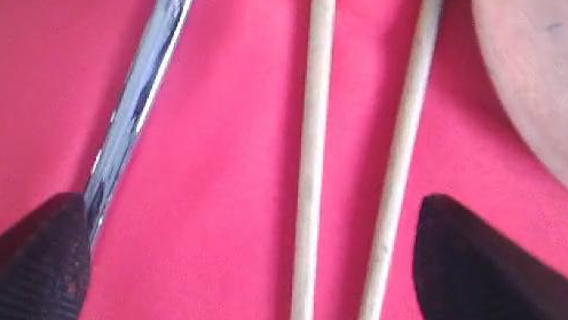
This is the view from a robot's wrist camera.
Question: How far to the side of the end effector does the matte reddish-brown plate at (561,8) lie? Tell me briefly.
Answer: Something like 8.1 cm to the right.

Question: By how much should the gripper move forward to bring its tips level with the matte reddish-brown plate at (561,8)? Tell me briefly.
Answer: 4.4 cm more.

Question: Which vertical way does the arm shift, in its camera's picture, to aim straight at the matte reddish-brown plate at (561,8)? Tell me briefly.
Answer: Needs to go up.

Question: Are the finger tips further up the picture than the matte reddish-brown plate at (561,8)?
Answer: No.

